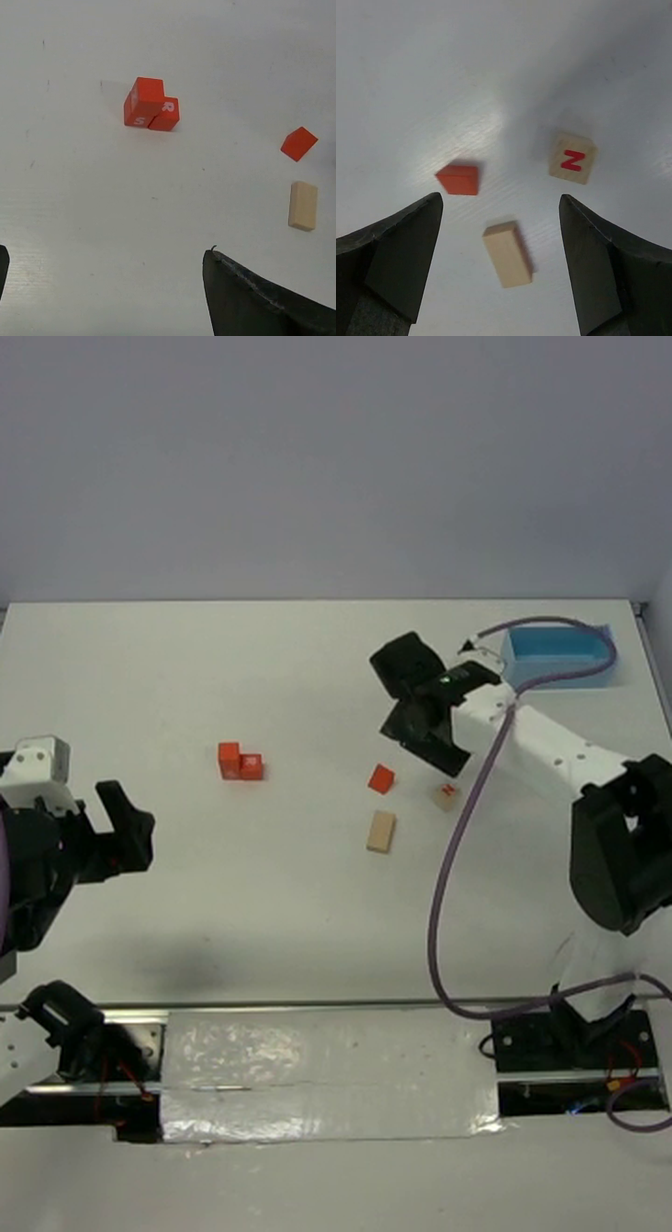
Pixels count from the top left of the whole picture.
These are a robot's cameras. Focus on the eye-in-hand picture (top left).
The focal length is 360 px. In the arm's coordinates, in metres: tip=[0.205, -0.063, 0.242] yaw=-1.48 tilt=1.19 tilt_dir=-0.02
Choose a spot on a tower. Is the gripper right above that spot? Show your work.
Tower: at (151, 105)
Spot straight below the gripper: (53, 295)
Offset right in the image ~ 0.088 m
Offset up in the image ~ 0.198 m
Image right, in the arm's axes = (cos(yaw), sin(yaw)) = (cos(-1.48), sin(-1.48)) = (0.091, -0.996)
Image up, in the arm's axes = (-sin(yaw), cos(yaw)) = (0.996, 0.091)
Move = offset right * image right + offset up * image up = 0.088 * (0.091, -0.996) + 0.198 * (0.996, 0.091) = (0.205, -0.070) m
New position = tip + move = (0.205, -0.063) + (0.205, -0.070) = (0.410, -0.133) m
Distance to move = sqrt(0.205**2 + (-0.070)**2) = 0.217 m
Lined up (within 0.02 m)? 0.217 >= 0.02, so no
